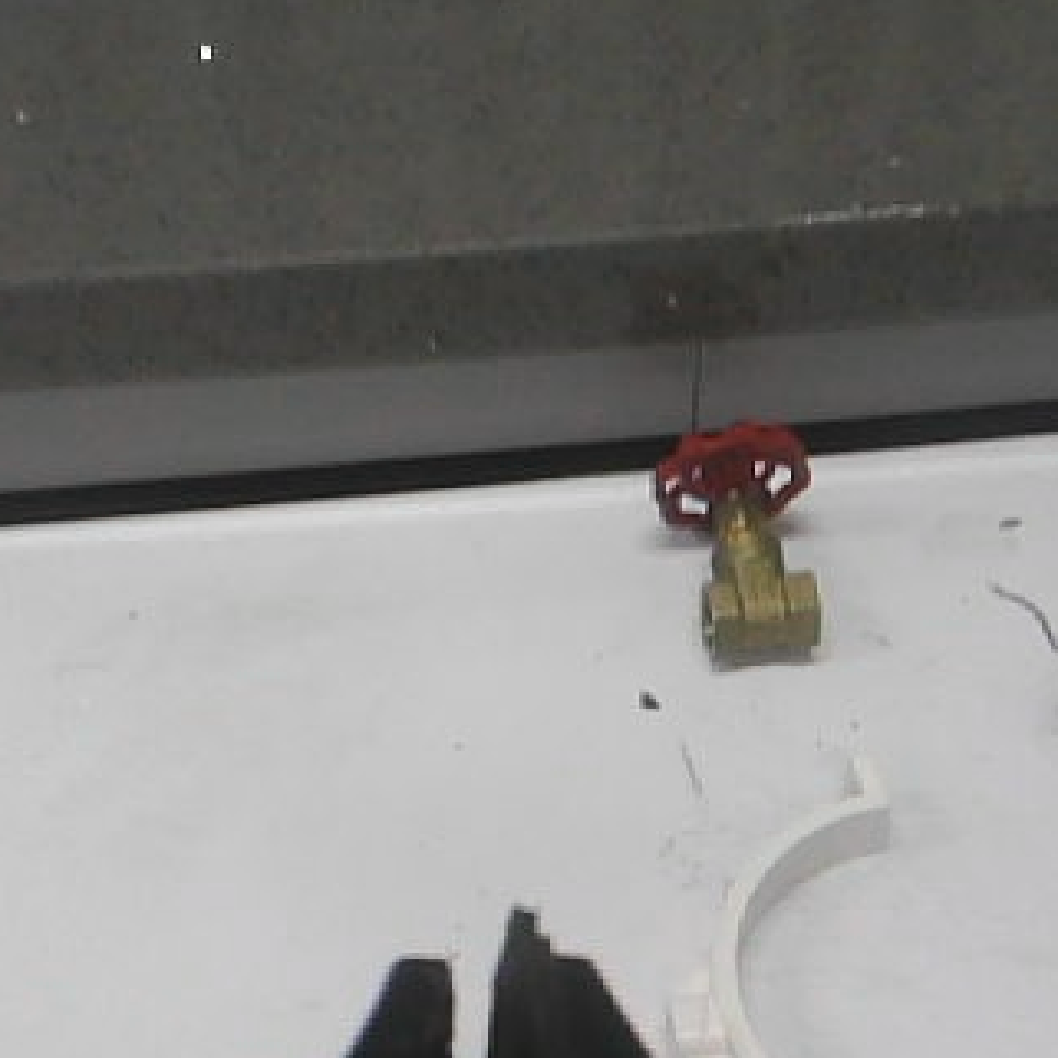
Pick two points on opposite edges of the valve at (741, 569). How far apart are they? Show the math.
Real size ≈ 7.2 cm
Edge pixels: (726, 431), (751, 657)
Apparent size = √((751 − 726)² + (657 − 431)²) = 227 px
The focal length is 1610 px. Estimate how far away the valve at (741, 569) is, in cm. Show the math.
Distance = focal length × real size / apparent size = 1610 × 7.2 / 227 = 51.1 cm
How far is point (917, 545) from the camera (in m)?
0.535
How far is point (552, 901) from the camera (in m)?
0.444
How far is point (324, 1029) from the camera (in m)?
0.418
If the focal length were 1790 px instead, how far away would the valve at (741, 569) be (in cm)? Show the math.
Distance = focal length × real size / apparent size = 1790 × 7.2 / 227 = 56.8 cm
